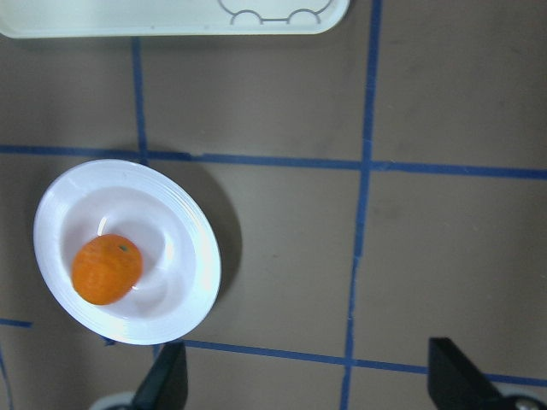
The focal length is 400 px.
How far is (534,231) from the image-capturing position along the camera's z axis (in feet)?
1.340

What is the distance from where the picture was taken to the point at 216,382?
52.0 centimetres

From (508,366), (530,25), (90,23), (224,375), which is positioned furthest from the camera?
(224,375)

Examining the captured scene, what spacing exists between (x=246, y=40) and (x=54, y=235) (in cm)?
30.8

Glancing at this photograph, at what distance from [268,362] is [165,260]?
0.181m

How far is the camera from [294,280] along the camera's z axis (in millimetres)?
463

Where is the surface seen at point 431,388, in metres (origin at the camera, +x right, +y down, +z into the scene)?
(0.057, 0.067, 0.145)

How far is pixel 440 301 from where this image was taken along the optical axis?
1.456 ft

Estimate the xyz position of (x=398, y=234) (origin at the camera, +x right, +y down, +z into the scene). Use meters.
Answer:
(0.133, 0.032, 0.430)

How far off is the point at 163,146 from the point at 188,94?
2.54 inches

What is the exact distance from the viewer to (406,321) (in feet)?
1.498

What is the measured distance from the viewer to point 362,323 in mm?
465

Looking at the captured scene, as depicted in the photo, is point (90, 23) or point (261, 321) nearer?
point (90, 23)

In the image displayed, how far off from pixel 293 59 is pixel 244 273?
245 millimetres

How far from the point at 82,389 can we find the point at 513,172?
2.002 feet

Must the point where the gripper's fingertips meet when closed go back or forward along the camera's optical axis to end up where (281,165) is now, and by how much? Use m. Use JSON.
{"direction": "forward", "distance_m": 0.268}

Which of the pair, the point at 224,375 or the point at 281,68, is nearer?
the point at 281,68

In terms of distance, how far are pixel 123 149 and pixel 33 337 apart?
31.1 cm

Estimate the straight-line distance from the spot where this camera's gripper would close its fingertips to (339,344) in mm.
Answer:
342

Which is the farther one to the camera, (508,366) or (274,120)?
(508,366)

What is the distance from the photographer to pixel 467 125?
1.279 ft

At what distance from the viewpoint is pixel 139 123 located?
438 millimetres

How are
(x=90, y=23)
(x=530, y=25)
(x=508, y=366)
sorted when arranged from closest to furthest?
(x=530, y=25), (x=90, y=23), (x=508, y=366)

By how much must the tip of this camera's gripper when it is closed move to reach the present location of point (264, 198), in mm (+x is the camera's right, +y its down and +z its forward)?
(-24, -65, 281)

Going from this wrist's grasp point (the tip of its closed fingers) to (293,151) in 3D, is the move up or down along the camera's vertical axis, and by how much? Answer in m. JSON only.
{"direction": "up", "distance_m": 0.114}

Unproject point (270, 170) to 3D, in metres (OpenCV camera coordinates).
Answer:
(-0.005, -0.038, 0.431)

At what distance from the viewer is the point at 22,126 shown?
18.11 inches
